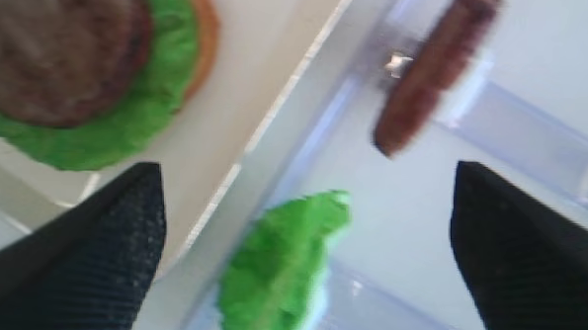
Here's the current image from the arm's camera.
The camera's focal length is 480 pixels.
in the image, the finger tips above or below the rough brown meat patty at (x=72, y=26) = Below
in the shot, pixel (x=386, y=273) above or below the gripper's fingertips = Below
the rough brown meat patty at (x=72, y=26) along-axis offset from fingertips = 12.8 centimeters
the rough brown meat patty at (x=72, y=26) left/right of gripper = Left
